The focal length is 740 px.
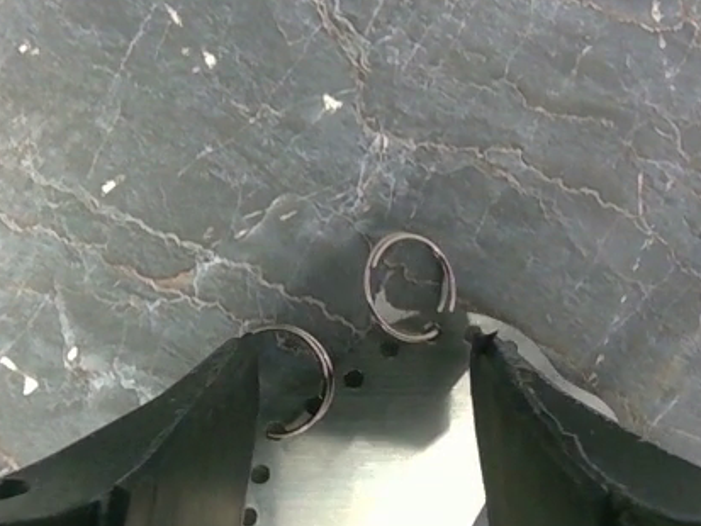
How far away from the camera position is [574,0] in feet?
0.53

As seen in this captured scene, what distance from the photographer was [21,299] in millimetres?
147

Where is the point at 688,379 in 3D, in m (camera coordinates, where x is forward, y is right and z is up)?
(0.174, 0.082, -0.028)

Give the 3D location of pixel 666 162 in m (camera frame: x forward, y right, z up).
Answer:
(0.169, 0.074, 0.024)

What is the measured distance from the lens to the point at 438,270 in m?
0.16

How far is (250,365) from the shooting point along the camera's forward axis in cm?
13.4

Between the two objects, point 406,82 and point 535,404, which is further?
point 406,82

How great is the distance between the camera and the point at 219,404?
109mm

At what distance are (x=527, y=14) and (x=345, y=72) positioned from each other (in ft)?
0.14

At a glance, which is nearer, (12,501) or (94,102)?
(12,501)

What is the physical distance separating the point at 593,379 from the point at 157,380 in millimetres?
98

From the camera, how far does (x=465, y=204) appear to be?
161mm

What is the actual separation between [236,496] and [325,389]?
1.63 inches

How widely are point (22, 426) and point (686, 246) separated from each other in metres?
0.15

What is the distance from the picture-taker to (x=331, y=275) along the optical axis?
0.516ft

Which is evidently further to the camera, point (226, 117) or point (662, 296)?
point (662, 296)

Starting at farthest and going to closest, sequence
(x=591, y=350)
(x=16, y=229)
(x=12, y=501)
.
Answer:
(x=591, y=350), (x=16, y=229), (x=12, y=501)

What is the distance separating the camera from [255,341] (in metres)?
0.15

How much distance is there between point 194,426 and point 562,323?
9.9 cm

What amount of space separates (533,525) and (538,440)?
11 millimetres

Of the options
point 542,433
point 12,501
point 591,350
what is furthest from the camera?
point 591,350

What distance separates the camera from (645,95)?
0.546ft

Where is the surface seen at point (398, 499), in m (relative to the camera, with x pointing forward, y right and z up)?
(0.164, 0.011, -0.053)
